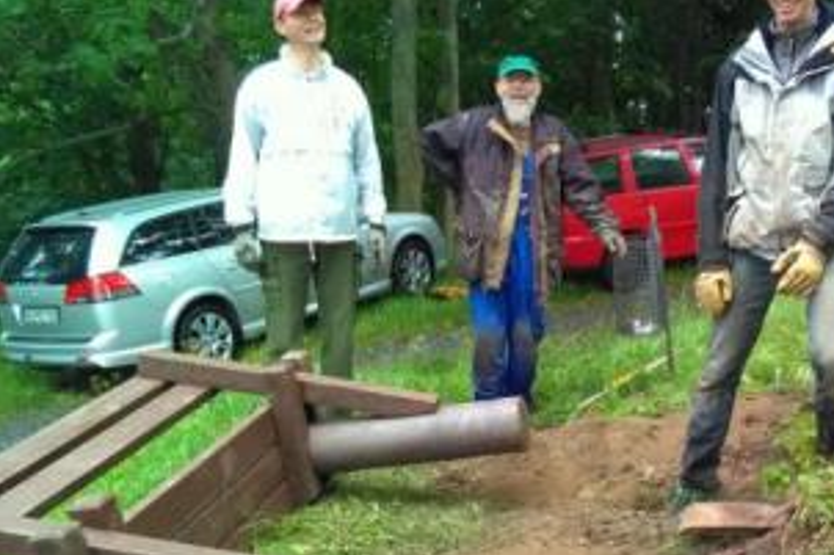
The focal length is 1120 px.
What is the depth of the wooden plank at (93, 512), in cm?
328.9
